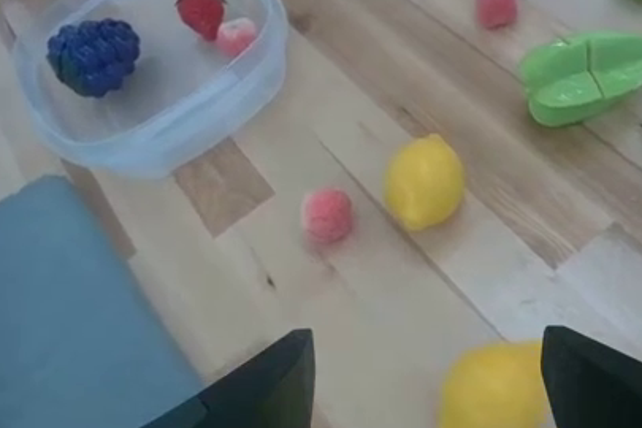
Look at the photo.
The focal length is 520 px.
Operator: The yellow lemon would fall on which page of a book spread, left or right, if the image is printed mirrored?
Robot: left
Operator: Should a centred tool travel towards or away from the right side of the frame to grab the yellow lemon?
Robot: towards
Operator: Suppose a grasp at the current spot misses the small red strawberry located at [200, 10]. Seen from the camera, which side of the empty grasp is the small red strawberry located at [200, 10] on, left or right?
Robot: left
